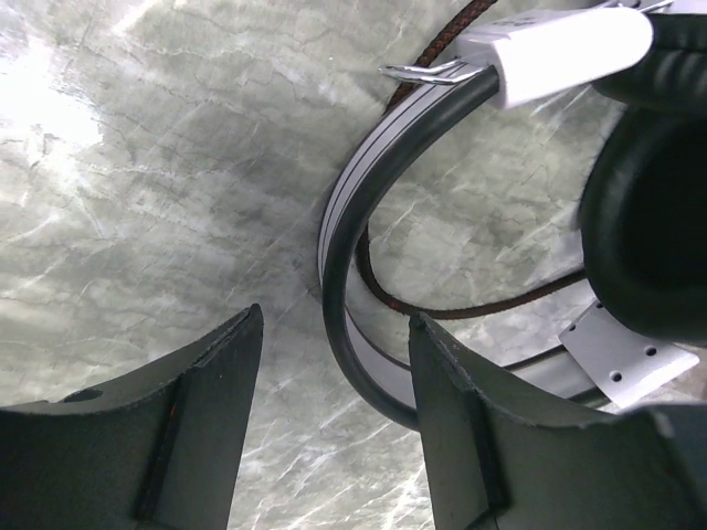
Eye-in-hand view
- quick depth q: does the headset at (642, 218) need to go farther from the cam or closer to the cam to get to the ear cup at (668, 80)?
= closer
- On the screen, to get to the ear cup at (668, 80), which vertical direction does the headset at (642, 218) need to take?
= up
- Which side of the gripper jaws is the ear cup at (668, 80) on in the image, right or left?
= right
